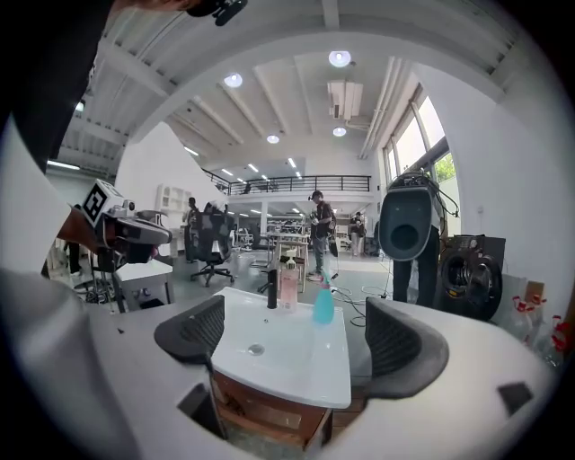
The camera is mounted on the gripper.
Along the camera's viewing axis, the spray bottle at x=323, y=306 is 48 cm out.
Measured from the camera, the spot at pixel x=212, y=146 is 750 cm away.
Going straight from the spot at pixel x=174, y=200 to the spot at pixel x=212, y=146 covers 655 cm.
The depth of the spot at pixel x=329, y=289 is 50 cm.
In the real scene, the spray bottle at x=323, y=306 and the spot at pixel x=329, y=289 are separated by 7 cm, point to point.
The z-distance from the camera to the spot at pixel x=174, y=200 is 329 cm.
